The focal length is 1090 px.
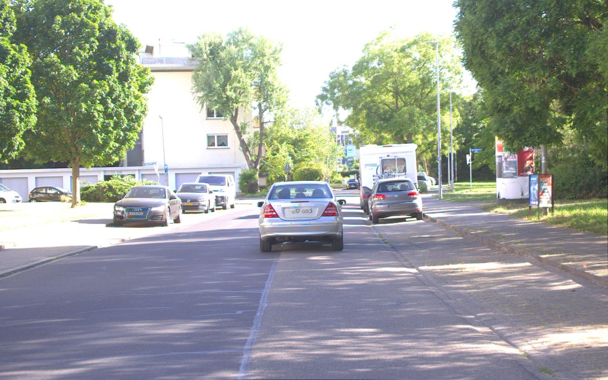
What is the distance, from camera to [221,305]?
43.8 feet

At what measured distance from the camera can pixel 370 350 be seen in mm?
9833

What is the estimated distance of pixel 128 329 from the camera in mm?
11214

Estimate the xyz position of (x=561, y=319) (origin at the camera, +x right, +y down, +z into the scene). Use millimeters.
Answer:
(2791, 1419, 11647)

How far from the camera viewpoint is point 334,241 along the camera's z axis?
846 inches

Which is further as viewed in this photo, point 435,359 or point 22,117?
point 22,117

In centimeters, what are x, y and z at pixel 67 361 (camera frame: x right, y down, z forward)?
(-201, 150, 933)

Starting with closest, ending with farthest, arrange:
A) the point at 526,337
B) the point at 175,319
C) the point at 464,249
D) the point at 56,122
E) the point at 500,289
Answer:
1. the point at 526,337
2. the point at 175,319
3. the point at 500,289
4. the point at 464,249
5. the point at 56,122

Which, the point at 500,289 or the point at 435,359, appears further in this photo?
the point at 500,289

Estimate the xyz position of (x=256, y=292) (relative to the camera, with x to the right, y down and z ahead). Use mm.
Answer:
(-613, 1433, 14689)

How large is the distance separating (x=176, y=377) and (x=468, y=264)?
10806 millimetres

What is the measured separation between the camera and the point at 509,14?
22.3 m

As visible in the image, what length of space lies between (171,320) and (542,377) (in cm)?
492

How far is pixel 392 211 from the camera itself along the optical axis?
3658 centimetres

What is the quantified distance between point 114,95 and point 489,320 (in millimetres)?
41382

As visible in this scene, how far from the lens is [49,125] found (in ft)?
165

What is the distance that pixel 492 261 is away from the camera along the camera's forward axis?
19.1 meters

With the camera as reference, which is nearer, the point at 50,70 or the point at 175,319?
the point at 175,319

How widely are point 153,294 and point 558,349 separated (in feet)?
22.1

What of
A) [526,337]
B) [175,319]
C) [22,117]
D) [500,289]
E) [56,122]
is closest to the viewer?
[526,337]

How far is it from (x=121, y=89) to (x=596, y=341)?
142 feet

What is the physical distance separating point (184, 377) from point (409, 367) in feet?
6.05

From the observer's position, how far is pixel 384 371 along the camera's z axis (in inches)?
341
